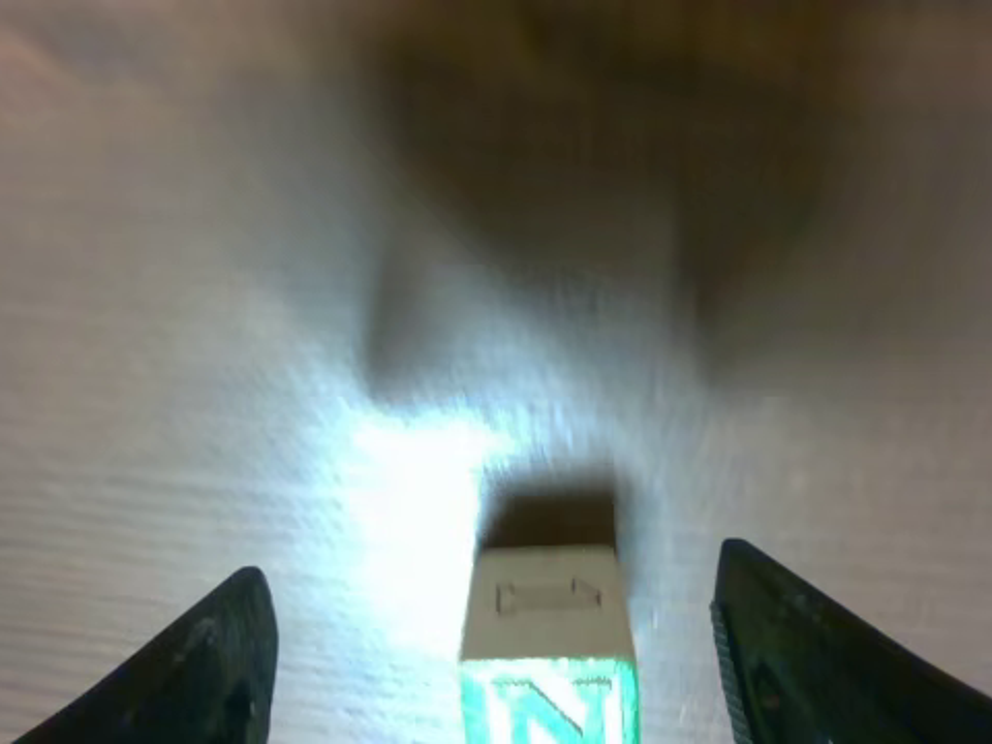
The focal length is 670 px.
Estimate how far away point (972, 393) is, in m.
0.120
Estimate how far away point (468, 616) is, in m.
0.122
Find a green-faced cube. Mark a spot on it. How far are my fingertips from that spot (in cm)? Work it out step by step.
Where the fingertips would meet: at (473, 614), depth: about 9.5 cm
Green-faced cube: at (548, 670), depth: about 11.0 cm
Forward = object depth - fingertip depth = 11.0 - 9.5 = 1.5 cm
Right of the fingertips: about 1.2 cm
Down from the fingertips: about 1.5 cm
Distance = sqrt(forward^2 + right^2 + down^2) = sqrt(1.5^2 + 1.2^2 + 1.5^2) = 2.4 cm
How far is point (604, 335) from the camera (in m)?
0.122
